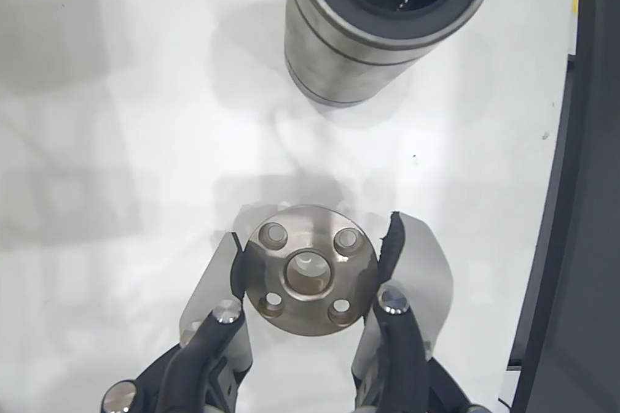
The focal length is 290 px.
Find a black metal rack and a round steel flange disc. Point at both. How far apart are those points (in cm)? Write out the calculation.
Black metal rack: at (608, 168), depth ≈ 34.5 cm
Round steel flange disc: at (306, 272), depth ≈ 10.9 cm
Gap across the image ≈ 41.6 cm
Depth gap = 34.5 - 10.9 = 23.6 cm
Straight-line distance = sqrt(gap across the image^2 + depth gap^2) = sqrt(41.6^2 + 23.6^2) = 47.8 cm
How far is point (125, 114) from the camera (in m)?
0.133
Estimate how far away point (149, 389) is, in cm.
8.0
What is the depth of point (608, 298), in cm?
37.6
